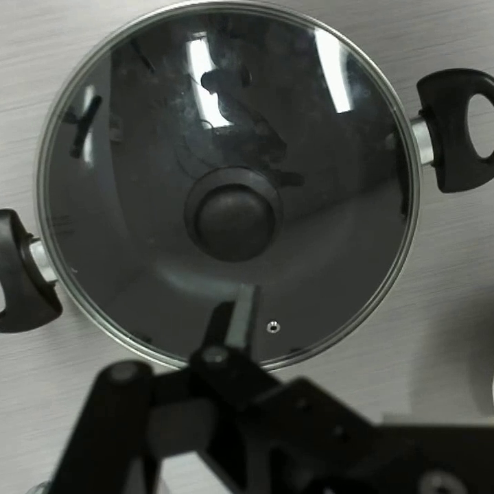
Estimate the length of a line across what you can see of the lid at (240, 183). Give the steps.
True span ≈ 24.1 cm
Endpoints: (38, 178), (416, 189)
Span in the image = √((416 − 38)² + (189 − 178)²) = 378 px
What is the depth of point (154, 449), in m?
0.109
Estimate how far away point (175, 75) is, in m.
0.306
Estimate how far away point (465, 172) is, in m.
0.333
